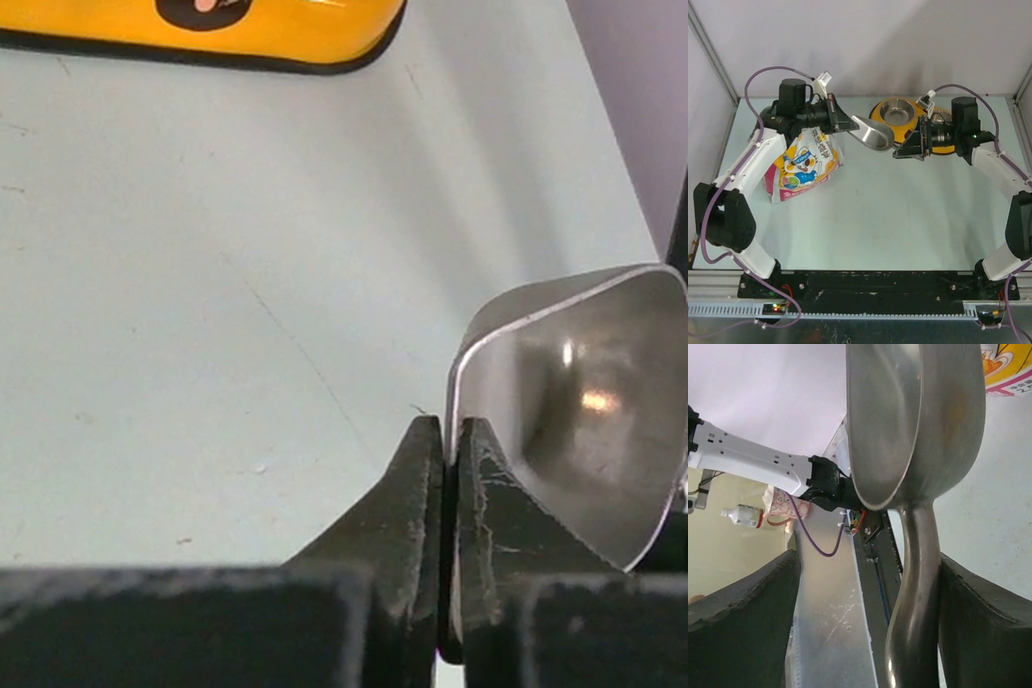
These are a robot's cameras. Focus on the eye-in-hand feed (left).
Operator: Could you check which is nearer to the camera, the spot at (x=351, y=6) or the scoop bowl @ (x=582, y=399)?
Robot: the scoop bowl @ (x=582, y=399)
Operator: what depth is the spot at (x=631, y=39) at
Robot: 27.8 inches
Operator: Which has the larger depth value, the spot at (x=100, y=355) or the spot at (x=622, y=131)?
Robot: the spot at (x=622, y=131)
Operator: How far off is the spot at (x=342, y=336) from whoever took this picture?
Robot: 18.4 inches
